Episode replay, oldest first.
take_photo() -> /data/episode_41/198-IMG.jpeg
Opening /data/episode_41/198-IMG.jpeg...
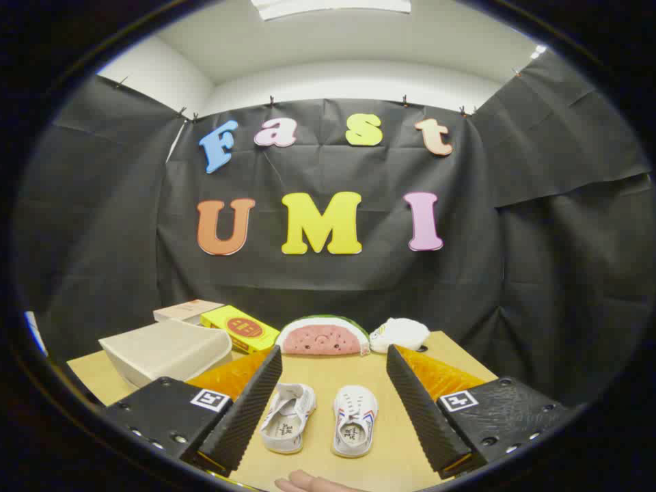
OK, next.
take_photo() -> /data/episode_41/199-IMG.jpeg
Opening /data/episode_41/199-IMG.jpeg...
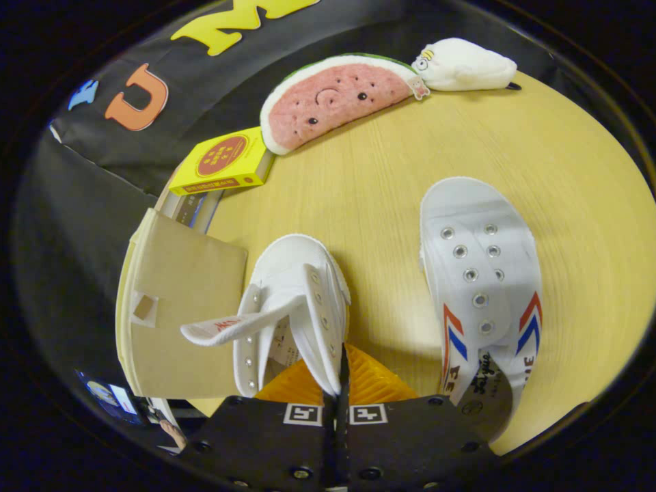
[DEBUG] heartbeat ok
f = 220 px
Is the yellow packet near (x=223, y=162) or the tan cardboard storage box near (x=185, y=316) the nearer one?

The tan cardboard storage box.

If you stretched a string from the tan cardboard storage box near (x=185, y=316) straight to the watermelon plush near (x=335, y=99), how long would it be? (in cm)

Around 39.3 centimeters.

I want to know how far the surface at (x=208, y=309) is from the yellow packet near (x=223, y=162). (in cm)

Around 33.5 centimeters.

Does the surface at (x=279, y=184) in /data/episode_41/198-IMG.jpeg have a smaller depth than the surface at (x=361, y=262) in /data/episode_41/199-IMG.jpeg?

No.

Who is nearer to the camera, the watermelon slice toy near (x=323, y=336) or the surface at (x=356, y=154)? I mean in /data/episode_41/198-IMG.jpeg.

The watermelon slice toy near (x=323, y=336).

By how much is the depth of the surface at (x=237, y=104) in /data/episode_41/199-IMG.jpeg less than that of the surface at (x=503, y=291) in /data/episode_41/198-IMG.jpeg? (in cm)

24.7 centimeters.

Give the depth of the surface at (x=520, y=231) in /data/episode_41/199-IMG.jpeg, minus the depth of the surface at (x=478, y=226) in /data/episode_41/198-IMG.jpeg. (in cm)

-73.8 centimeters.

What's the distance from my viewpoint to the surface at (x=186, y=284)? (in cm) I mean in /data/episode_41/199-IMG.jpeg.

Around 21.8 centimeters.

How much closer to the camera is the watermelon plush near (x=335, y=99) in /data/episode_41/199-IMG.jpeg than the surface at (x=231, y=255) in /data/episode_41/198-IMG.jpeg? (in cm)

74.8 centimeters.

